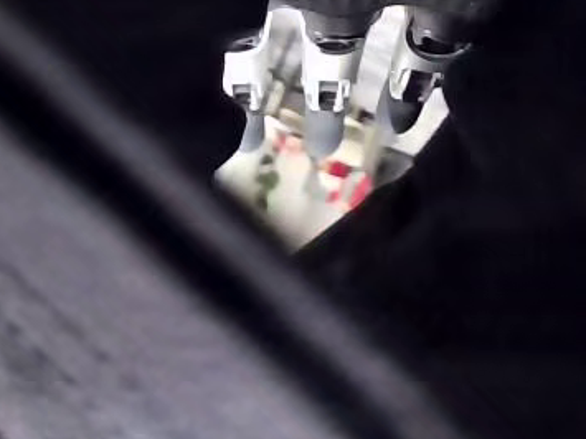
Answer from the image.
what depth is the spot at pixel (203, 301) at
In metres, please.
The camera is 0.038 m from the spot at pixel (203, 301).
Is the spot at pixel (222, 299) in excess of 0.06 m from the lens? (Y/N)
N
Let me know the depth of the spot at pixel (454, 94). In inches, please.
It's about 4.2 in away.
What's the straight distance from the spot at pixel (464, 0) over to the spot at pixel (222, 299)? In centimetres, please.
~9.3 cm
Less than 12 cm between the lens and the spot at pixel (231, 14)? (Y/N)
Y
